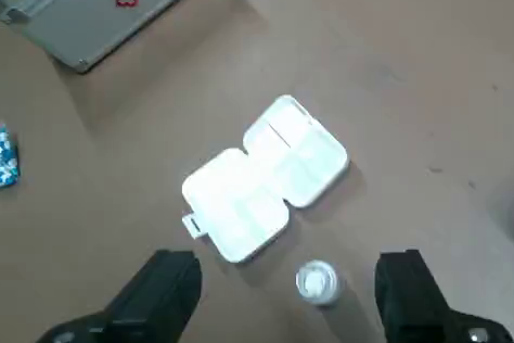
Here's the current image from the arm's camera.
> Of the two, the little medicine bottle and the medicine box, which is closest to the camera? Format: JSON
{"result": "little medicine bottle"}
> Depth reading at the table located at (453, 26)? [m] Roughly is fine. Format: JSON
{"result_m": 0.46}
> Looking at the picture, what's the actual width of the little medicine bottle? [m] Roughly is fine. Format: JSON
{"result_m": 0.04}
